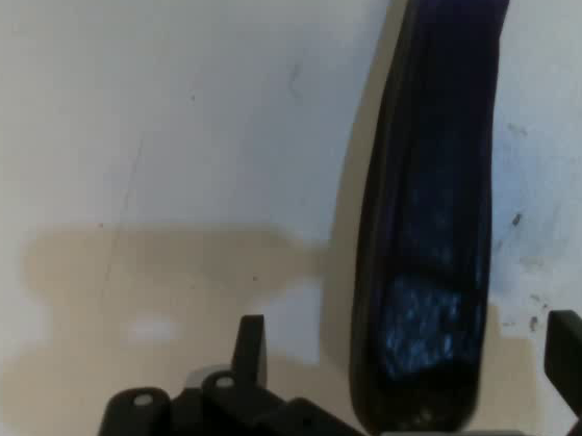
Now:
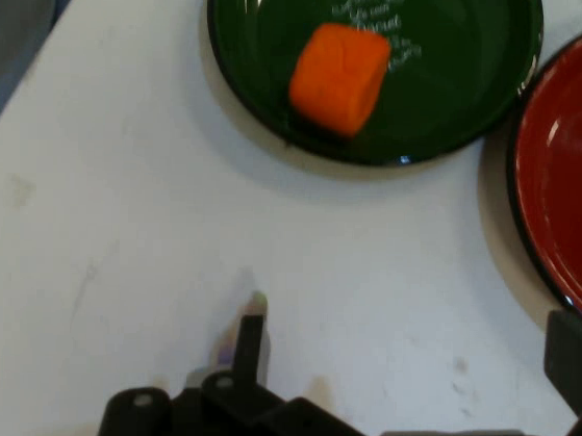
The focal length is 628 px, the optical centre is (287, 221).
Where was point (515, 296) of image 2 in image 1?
out of view
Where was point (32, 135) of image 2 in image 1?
out of view
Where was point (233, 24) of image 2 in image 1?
out of view
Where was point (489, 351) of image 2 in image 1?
out of view
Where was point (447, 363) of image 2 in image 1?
out of view
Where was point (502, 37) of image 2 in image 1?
out of view
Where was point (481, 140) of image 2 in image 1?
out of view
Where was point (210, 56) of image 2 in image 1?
out of view
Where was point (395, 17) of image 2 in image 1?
out of view
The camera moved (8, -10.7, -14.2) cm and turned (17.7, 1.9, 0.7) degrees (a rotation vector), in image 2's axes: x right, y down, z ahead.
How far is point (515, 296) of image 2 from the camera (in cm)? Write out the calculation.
Same point in image 1: out of view, so can't triangulate
Estimated depth ≈ 39.8 cm
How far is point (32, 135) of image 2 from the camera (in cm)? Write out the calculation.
Same point in image 1: out of view, so can't triangulate
Estimated depth ≈ 42.6 cm
